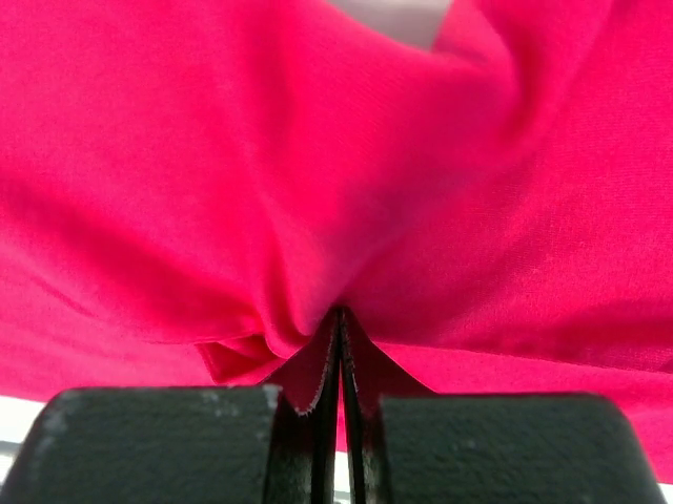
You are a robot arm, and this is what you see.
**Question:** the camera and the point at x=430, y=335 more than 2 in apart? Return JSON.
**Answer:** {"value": true}

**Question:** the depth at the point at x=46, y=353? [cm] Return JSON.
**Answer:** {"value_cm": 18.5}

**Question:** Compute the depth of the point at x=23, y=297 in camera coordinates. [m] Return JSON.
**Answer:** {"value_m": 0.162}

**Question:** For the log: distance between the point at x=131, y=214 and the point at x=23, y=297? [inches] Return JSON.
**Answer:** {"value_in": 3.0}

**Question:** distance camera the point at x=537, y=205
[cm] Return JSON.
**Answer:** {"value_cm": 10.8}

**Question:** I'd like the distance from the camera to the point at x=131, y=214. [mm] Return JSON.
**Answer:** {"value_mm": 127}

